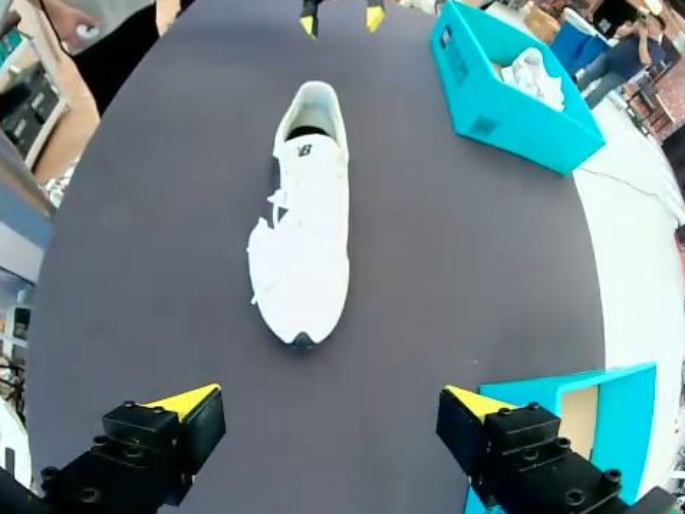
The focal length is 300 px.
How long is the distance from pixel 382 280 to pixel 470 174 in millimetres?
245

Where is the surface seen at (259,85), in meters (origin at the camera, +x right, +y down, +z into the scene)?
(-0.138, -0.297, 0.445)

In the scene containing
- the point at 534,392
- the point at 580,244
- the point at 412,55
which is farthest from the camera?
the point at 412,55

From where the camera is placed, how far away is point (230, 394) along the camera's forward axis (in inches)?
11.41

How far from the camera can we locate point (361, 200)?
0.396 meters

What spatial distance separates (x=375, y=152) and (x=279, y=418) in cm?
37.6

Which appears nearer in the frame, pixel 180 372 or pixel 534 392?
pixel 534 392

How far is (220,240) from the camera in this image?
1.135 feet

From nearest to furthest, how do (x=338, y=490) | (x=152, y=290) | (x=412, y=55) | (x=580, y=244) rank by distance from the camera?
1. (x=338, y=490)
2. (x=152, y=290)
3. (x=580, y=244)
4. (x=412, y=55)

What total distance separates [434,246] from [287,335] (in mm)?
228

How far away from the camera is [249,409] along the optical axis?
287 mm

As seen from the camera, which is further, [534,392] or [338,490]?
[338,490]

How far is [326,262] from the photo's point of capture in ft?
0.928

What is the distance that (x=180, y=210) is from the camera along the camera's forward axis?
35.0 centimetres

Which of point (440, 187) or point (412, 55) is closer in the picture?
point (440, 187)

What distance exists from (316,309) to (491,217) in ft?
1.043

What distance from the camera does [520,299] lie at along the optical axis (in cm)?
39.0

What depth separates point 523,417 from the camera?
0.223 feet

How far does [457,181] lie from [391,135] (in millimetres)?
125

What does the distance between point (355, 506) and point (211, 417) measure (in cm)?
29.5

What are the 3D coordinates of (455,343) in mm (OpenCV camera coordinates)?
(144, 107, 352)

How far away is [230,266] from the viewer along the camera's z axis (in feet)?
1.109

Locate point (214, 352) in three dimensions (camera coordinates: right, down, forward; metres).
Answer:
(-0.142, 0.104, 0.302)
